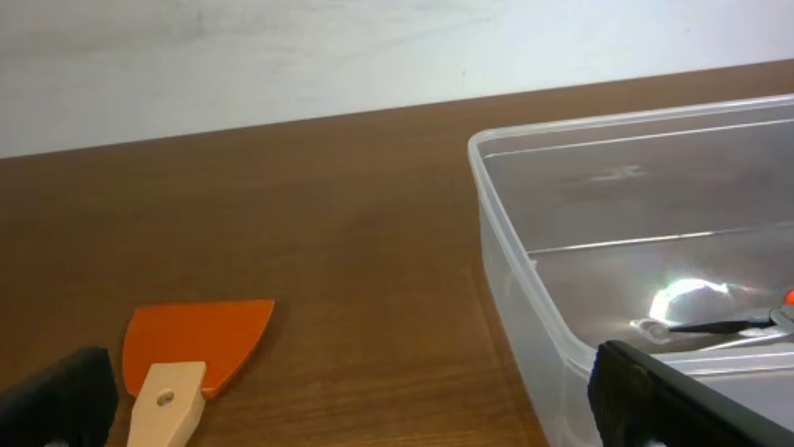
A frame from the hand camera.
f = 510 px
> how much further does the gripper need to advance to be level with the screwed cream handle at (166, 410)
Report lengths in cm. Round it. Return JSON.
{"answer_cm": 12}
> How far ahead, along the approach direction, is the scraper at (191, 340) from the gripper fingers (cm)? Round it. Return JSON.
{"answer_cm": 17}
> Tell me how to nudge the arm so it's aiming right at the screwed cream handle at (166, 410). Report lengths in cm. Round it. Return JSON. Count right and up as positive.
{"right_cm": -10, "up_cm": -15}
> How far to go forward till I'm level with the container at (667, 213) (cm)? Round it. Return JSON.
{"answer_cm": 24}
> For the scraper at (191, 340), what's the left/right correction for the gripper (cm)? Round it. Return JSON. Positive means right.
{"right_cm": -10}
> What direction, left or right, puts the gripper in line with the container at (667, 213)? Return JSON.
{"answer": "right"}
